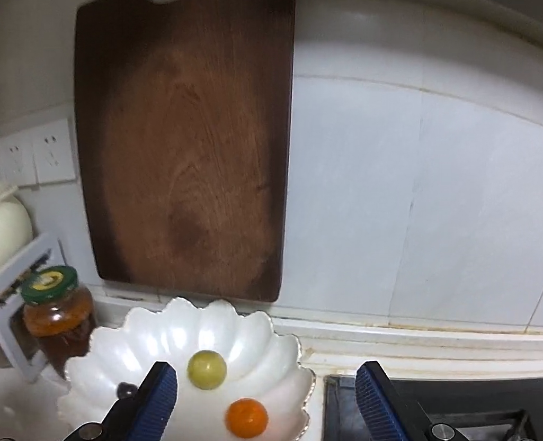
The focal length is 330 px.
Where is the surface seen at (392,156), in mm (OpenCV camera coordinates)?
(134, -74, 343)

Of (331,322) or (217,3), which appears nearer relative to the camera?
(217,3)

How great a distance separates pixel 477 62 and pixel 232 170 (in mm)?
308

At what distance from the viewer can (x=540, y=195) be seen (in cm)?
32.0

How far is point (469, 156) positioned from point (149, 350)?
47.0cm

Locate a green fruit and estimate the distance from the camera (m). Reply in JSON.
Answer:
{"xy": [206, 368], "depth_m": 0.354}

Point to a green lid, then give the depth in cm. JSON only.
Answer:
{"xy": [50, 285], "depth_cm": 32.5}

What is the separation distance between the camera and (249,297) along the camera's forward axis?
0.394m

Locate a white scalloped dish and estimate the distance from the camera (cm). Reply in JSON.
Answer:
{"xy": [262, 338], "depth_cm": 39.7}

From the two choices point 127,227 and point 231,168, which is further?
point 127,227

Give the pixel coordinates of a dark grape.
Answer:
(126, 388)

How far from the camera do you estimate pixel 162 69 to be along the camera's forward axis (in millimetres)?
316

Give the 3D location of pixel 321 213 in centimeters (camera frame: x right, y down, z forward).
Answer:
(5.8, -0.9, 38.0)

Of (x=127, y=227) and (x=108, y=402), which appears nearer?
(x=108, y=402)

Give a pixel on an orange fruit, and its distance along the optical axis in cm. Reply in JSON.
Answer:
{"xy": [247, 418], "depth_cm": 28.5}

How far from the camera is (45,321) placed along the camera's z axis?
30.7 centimetres

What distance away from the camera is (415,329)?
16.44 inches

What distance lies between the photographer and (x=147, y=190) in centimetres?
36.8

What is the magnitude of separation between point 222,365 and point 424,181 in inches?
12.74

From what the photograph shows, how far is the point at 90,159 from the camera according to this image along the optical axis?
364 millimetres

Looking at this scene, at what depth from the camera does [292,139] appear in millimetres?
354

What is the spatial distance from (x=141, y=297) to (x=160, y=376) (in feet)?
1.368
